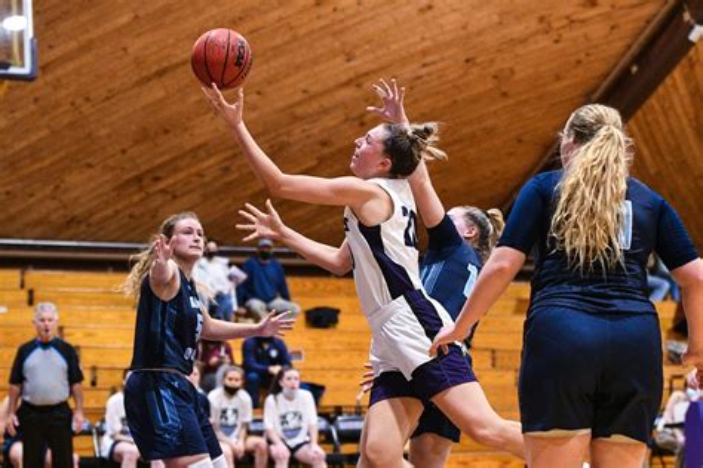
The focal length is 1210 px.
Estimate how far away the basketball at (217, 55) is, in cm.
593.4
